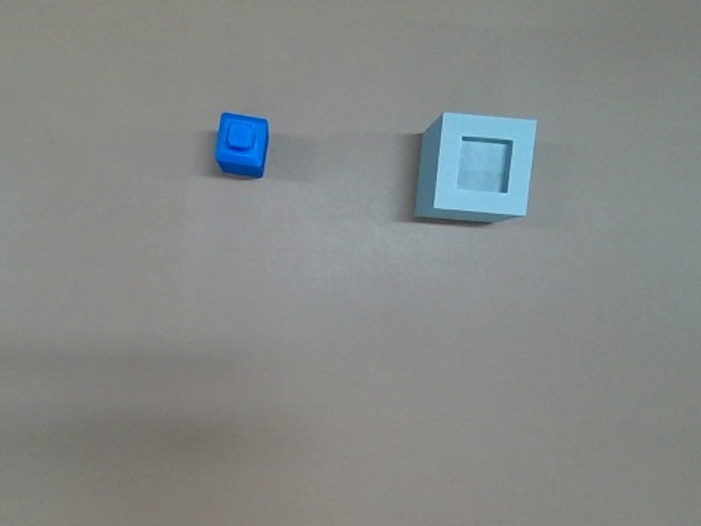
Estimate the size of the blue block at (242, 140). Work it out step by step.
Real span: about 5.9 cm
Opposite edges: (237, 174), (247, 116)
Span in the image = sqrt((247 - 237)^2 + (174 - 116)^2) = 59 px
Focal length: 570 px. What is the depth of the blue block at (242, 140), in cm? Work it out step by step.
Distance = focal length * real span / span in the image = 570 * 5.9 / 59 = 57.0 cm
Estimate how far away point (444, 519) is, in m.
0.660
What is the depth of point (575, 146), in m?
0.622
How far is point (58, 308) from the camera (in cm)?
63.0
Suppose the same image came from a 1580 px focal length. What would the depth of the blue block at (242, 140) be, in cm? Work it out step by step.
Distance = focal length * real span / span in the image = 1580 * 5.9 / 59 = 158.0 cm
